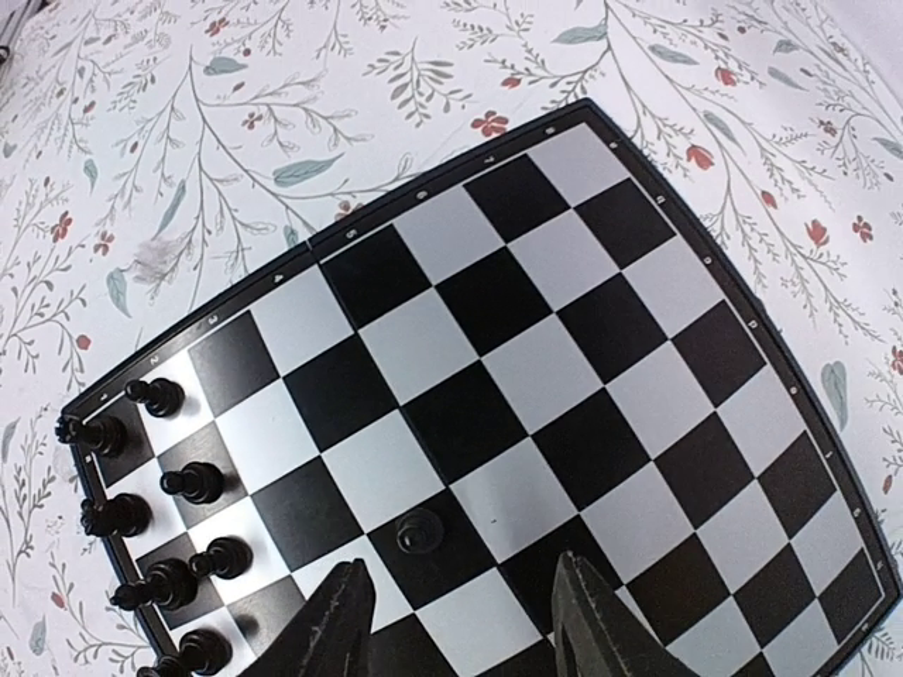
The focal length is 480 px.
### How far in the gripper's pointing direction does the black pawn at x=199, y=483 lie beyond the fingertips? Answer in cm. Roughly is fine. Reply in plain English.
I'd say 5 centimetres.

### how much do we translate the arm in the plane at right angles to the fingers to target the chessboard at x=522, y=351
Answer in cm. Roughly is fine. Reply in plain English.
Move 2 centimetres to the right and 1 centimetre up to align with the chessboard at x=522, y=351.

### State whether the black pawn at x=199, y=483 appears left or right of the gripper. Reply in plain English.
Going by the photo, left.

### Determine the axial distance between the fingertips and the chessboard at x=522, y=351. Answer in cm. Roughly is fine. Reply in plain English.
9 centimetres forward.

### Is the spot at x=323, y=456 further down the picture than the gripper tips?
No.

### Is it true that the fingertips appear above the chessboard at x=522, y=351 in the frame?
No.

